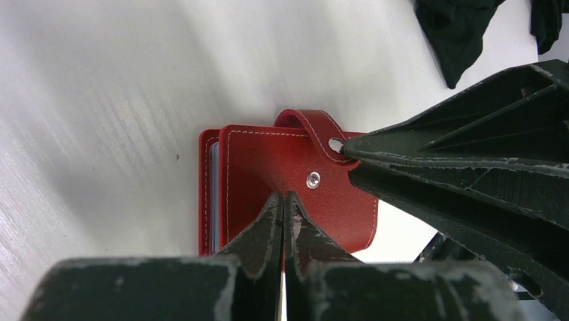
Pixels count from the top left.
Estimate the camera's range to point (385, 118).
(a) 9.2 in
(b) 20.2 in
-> a
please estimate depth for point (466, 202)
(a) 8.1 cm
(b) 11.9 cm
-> b
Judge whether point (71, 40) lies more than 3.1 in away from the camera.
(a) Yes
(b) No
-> a
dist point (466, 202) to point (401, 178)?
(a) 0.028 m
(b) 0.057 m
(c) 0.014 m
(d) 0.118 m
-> a
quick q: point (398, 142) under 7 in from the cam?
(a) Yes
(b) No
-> a
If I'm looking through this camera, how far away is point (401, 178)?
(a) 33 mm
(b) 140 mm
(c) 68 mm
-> b
